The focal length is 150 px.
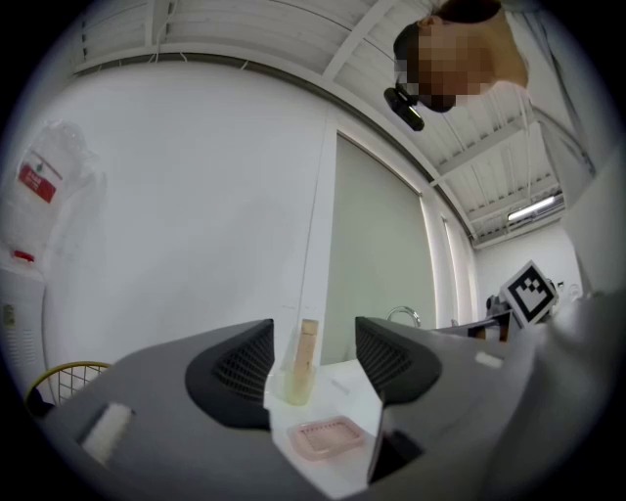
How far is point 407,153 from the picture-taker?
4.930 feet

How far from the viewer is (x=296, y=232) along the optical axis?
52.7 cm

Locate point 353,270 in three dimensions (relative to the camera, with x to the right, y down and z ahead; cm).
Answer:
(21.6, 11.5, 79.4)

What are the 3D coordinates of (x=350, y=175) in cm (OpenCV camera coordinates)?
(28.2, -58.0, 106.4)

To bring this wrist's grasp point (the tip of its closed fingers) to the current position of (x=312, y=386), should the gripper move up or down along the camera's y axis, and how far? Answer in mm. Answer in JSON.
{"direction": "down", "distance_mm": 316}

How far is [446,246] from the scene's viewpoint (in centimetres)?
138.0

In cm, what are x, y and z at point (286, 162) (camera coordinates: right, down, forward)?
(-12.8, -39.3, 60.4)

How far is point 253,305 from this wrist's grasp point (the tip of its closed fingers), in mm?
352

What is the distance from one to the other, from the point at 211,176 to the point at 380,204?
3.839ft

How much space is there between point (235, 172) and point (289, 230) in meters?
0.306

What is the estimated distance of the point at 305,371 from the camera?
0.320 m

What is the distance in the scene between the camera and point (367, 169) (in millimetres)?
1233

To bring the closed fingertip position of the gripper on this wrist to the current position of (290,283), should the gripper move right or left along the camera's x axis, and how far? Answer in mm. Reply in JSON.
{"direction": "left", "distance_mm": 83}

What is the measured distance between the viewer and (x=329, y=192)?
2.194 ft

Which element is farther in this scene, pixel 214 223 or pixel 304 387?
pixel 214 223

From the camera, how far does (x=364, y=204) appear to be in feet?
3.361

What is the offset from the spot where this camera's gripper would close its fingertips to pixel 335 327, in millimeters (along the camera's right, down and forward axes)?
(88, 311, 533)

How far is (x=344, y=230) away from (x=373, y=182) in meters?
0.697

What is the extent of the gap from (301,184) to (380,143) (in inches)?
50.12

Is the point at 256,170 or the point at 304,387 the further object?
the point at 256,170

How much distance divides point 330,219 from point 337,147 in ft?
3.037

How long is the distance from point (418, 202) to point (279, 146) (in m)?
1.900

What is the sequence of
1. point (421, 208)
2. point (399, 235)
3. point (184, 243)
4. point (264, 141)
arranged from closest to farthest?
1. point (184, 243)
2. point (264, 141)
3. point (399, 235)
4. point (421, 208)

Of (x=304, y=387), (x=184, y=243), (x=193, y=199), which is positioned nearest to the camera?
(x=304, y=387)

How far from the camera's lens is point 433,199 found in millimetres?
1627

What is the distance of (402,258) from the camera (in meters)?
1.081

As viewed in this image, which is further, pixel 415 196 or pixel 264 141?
pixel 415 196
